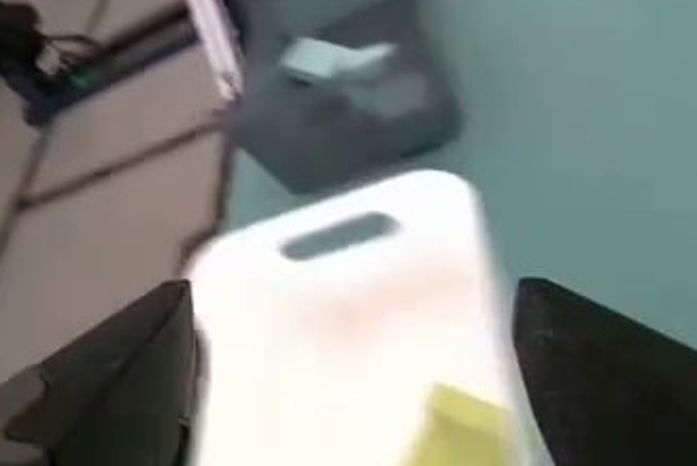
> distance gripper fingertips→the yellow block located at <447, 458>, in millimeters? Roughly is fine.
Roughly 207 millimeters.
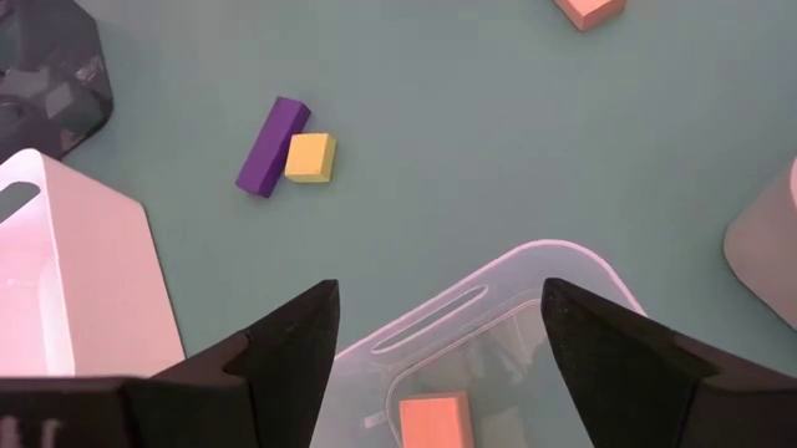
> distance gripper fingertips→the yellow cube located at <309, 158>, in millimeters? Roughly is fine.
Roughly 200 millimeters.
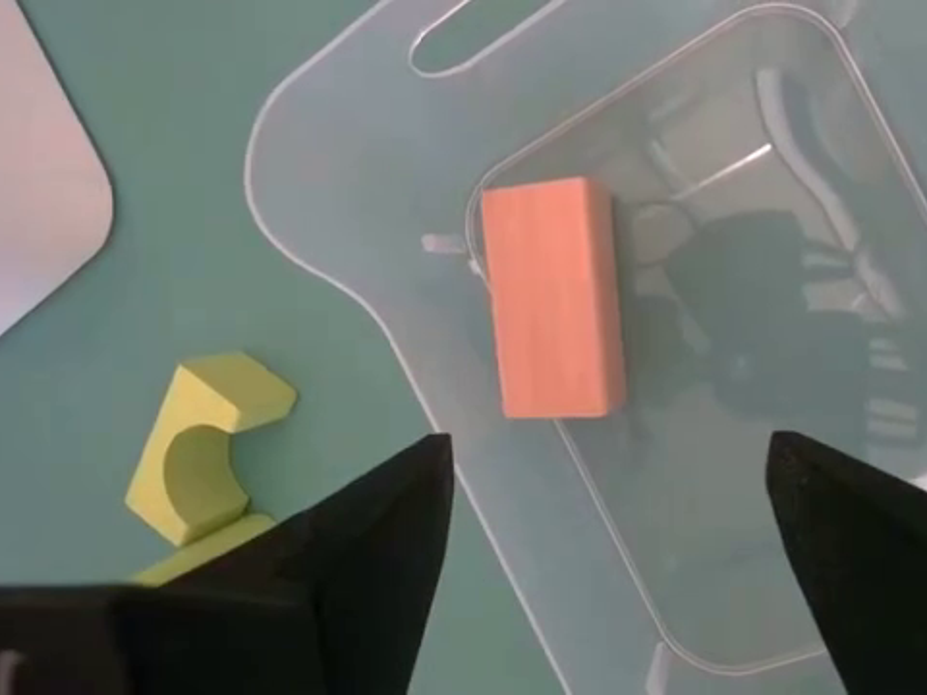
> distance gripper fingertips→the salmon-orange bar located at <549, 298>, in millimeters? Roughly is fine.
Roughly 60 millimeters.
